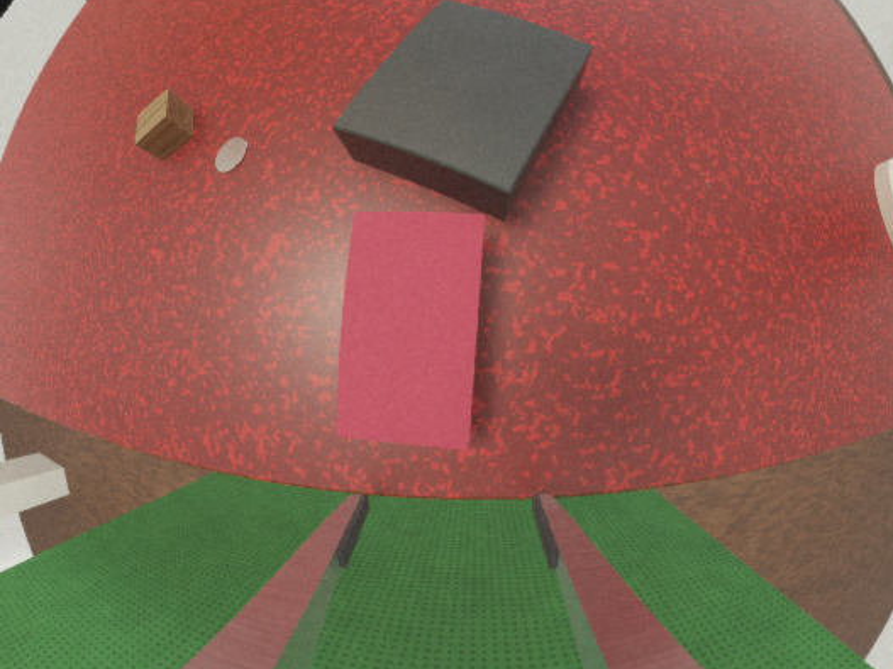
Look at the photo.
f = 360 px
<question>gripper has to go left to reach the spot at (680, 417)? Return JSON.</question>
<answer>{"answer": false}</answer>
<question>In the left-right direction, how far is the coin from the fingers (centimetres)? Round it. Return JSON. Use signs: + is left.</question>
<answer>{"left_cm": 11}</answer>
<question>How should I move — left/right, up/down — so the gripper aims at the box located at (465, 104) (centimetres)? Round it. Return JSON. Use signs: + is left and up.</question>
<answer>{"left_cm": -1, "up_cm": 14}</answer>
